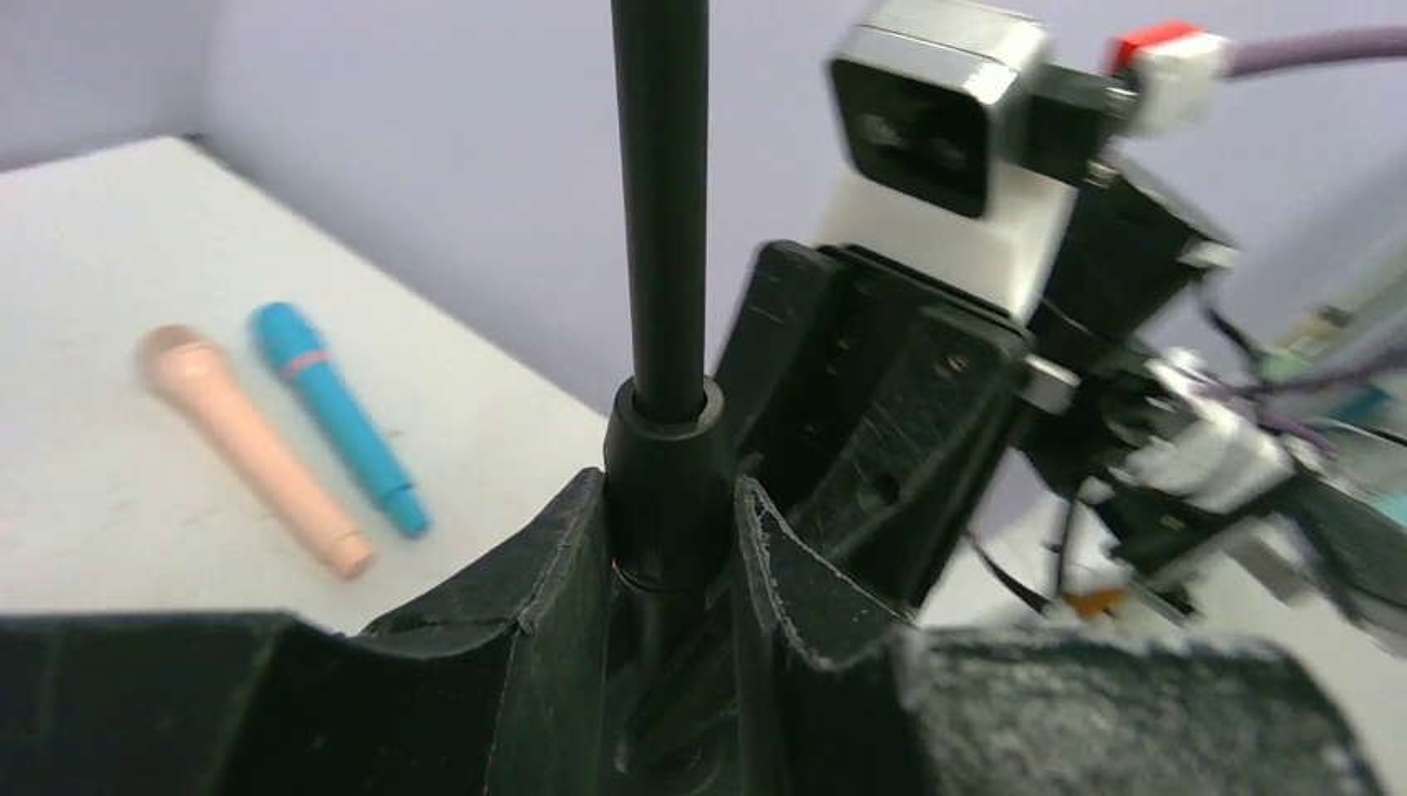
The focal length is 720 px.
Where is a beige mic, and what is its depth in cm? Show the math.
Location: (183, 360)
Edge pixels: (153, 331), (369, 563)
Size in pixels = sqrt((369 - 153)^2 + (563 - 331)^2) = 317 px
Actual size ≈ 23.3 cm
Depth = focal length * actual size / size in pixels = 720 * 23.3 / 317 = 52.9 cm
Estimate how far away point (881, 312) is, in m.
0.18
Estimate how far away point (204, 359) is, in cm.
52.3
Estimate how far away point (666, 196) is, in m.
0.09
